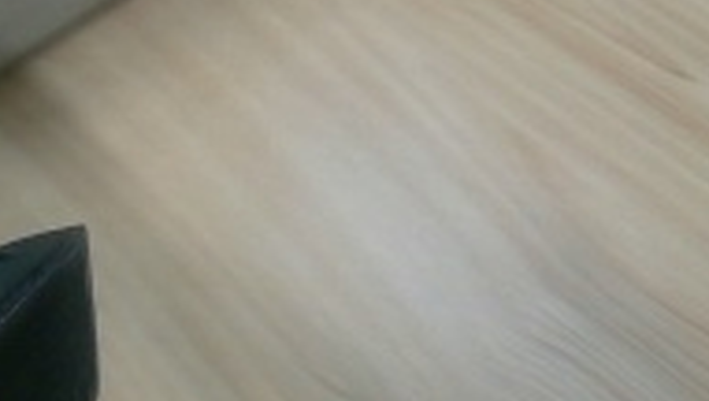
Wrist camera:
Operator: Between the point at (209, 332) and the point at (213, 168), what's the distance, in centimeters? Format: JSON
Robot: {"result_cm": 5.5}
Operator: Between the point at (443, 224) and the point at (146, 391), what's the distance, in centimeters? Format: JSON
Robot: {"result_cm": 9.6}
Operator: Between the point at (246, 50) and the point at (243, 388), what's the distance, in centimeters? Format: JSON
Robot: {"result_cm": 12.0}
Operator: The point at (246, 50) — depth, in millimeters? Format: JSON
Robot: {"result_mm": 277}
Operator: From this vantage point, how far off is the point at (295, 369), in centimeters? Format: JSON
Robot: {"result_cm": 21.6}
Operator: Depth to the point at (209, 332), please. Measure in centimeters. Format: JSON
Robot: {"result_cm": 22.2}
